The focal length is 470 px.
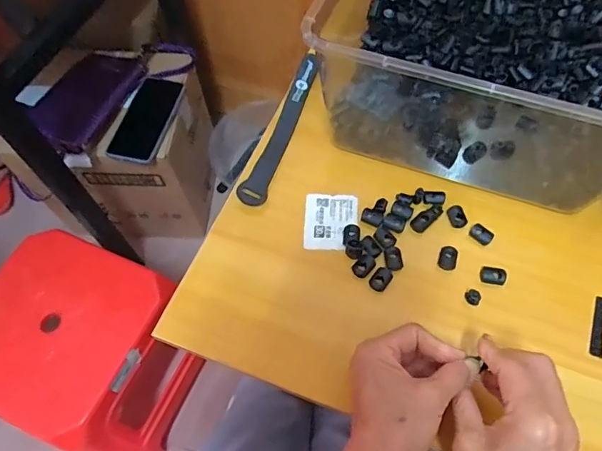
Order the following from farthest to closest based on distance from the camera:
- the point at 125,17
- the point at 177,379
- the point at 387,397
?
1. the point at 125,17
2. the point at 177,379
3. the point at 387,397

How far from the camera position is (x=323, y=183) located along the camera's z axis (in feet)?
1.513

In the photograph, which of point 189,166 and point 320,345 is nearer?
point 320,345

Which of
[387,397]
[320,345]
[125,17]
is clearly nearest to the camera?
[387,397]

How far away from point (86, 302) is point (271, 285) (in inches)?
14.91

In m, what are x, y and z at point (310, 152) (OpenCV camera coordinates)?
(0.010, -0.075, 0.479)

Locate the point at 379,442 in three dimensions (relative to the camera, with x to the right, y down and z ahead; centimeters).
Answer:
(4.8, 13.2, 28.4)

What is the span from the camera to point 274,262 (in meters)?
0.410

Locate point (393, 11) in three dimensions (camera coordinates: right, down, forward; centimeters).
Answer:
(9.7, -22.4, 48.6)

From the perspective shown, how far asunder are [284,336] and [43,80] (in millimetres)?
660

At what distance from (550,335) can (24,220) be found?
1208 millimetres

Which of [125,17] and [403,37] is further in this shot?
[125,17]

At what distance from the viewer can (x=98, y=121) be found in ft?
2.540

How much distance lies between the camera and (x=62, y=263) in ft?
2.194

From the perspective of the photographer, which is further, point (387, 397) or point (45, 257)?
point (45, 257)

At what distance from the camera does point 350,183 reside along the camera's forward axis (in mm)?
457

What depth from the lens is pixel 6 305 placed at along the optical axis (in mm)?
646

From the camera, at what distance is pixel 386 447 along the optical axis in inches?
11.08

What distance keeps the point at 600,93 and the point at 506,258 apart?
0.639ft

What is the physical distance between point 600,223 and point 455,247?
142 mm

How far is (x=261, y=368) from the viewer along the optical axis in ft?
1.253

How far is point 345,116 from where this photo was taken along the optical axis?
0.448m

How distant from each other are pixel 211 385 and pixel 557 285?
651 millimetres
